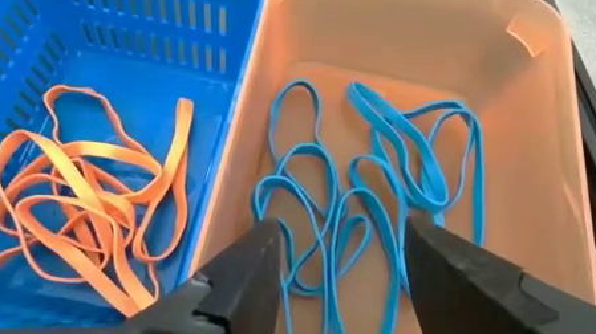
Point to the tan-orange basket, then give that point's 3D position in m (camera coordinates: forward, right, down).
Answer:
[429, 76], at (0.235, 0.072, -0.050)

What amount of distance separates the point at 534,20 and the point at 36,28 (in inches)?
8.94

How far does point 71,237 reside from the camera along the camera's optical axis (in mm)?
176

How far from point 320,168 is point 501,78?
100 millimetres

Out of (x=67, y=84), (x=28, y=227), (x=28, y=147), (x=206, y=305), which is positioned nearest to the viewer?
(x=206, y=305)

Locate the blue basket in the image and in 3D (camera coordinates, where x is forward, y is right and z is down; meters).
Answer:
(17, 88), at (0.193, -0.127, -0.036)

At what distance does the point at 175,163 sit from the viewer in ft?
0.647

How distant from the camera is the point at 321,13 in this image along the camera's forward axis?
0.212 meters

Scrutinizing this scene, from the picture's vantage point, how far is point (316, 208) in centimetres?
20.1

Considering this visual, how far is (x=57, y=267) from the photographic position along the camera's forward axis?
17.7cm

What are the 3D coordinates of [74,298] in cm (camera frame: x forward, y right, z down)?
(17.5, -9.1, 5.4)

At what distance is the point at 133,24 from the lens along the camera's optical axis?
0.210 meters

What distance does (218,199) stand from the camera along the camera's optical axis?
14.0 centimetres

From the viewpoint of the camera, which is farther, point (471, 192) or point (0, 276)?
point (471, 192)

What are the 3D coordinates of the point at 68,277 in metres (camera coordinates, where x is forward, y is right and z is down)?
(0.176, -0.095, 0.046)

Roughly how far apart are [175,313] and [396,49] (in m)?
0.196

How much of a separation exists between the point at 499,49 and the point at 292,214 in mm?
128

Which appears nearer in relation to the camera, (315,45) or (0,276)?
(0,276)

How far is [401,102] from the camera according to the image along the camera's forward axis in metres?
0.233
